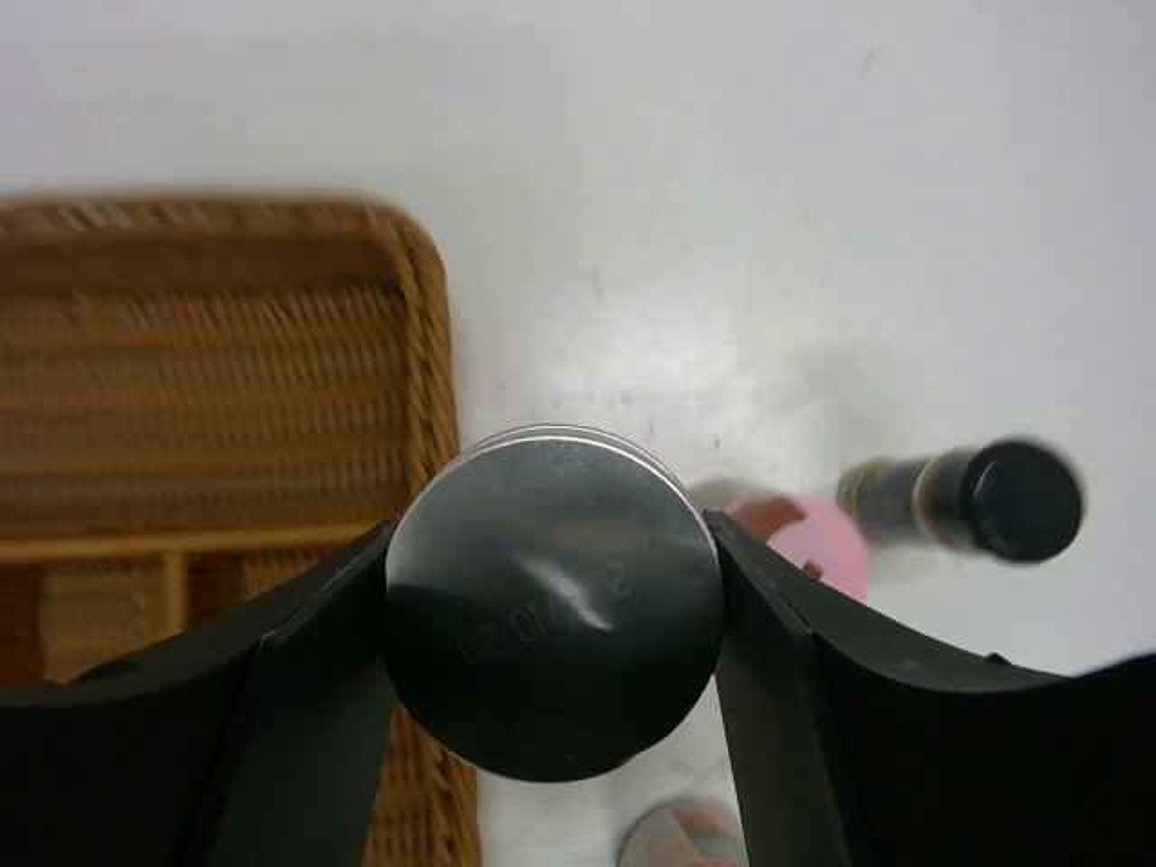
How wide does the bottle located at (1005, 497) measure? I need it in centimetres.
Roughly 3.4 cm.
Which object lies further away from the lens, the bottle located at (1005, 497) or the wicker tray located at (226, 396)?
The wicker tray sits farther back.
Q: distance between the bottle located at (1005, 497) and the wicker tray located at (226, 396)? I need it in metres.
About 0.306 m, straight-line.
